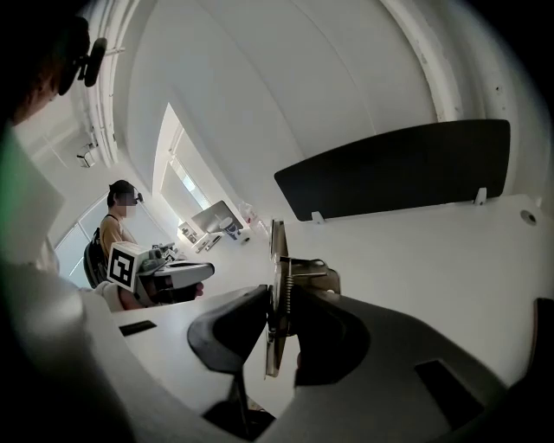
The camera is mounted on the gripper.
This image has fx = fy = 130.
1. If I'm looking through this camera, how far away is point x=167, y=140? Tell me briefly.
Estimated at 87.2 centimeters.
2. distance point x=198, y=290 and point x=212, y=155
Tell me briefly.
Close to 73.4 centimeters.
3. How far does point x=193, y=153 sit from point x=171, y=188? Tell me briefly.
Close to 94.0 centimeters.
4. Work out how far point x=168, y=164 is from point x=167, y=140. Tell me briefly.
Approximately 44.9 centimeters.
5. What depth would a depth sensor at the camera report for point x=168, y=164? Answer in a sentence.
The camera is 120.9 centimeters from point x=168, y=164.
